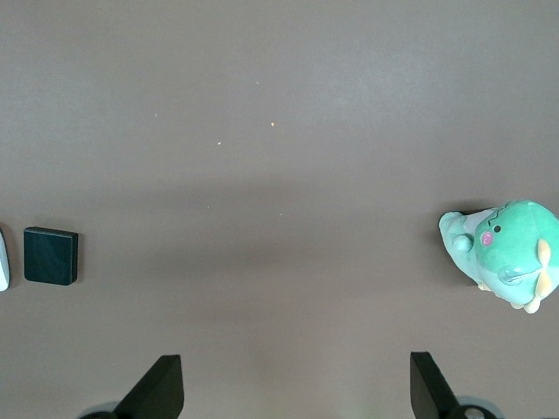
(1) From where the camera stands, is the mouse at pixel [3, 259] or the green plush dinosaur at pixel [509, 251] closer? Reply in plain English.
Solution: The green plush dinosaur is in front.
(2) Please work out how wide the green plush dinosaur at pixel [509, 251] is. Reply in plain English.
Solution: The green plush dinosaur at pixel [509, 251]: about 13.9 centimetres.
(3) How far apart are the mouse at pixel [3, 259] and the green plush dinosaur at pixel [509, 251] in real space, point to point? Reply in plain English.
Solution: ~72.7 centimetres
